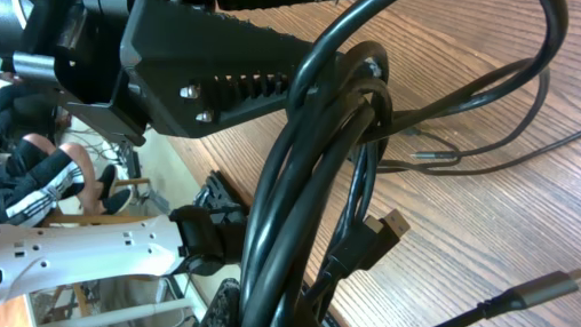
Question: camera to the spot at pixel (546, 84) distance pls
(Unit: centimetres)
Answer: Roughly 37.3 centimetres.

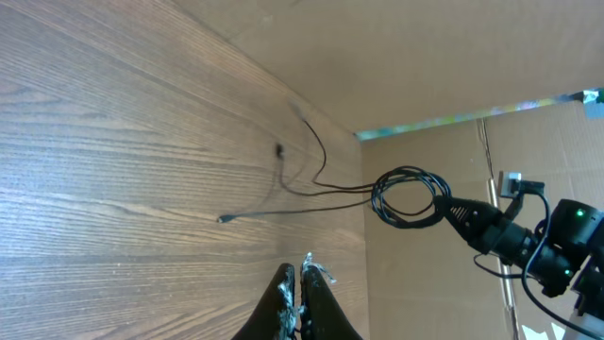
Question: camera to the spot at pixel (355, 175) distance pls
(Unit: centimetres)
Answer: Roughly 116.4 centimetres.

